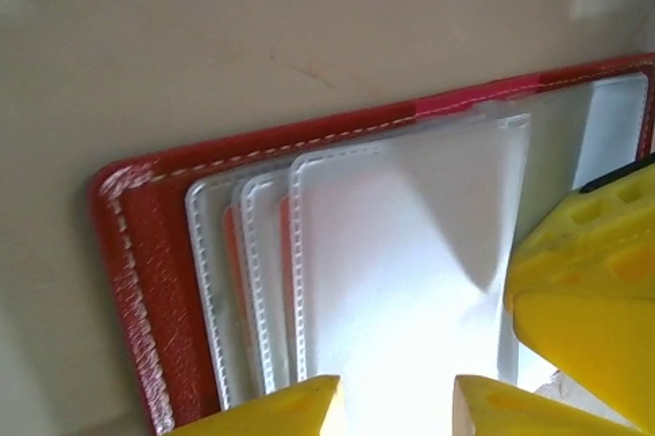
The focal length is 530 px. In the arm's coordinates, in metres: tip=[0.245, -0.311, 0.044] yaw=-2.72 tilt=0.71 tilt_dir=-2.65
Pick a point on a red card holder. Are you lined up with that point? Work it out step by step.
Red card holder: at (138, 192)
Spot straight below the gripper: (342, 355)
Gap right in the image ≈ -0.030 m
Gap up in the image ≈ 0.041 m
Image right, in the arm's axes = (cos(yaw), sin(yaw)) = (cos(-2.72), sin(-2.72)) = (-0.912, -0.409)
Image up, in the arm's axes = (-sin(yaw), cos(yaw)) = (0.409, -0.912)
Move = gap right × image right + gap up × image up = -0.030 × (-0.912, -0.409) + 0.041 × (0.409, -0.912) = (0.044, -0.025) m
Target = tip + move = (0.245, -0.311) + (0.044, -0.025) = (0.289, -0.336) m
Length of the move = √(0.044² + (-0.025)²) = 0.051 m
Lined up (within 0.02 m)? 0.051 ≥ 0.02, so no
